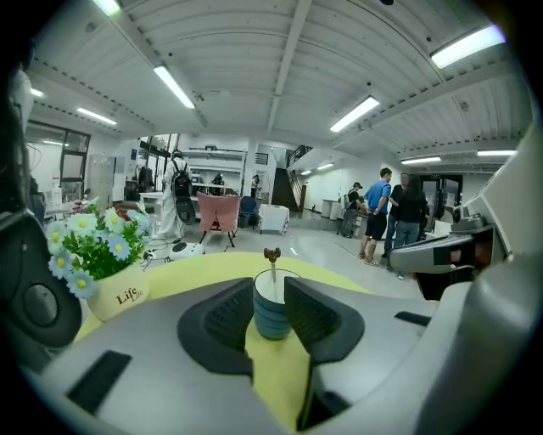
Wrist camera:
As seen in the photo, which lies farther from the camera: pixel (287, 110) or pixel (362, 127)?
pixel (287, 110)

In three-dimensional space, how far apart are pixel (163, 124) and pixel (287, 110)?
379 cm

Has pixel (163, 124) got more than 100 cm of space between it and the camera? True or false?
true

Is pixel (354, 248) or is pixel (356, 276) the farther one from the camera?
pixel (354, 248)

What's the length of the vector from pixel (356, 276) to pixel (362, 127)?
294 cm

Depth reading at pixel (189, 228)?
274 cm

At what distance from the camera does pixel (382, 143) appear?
286 cm

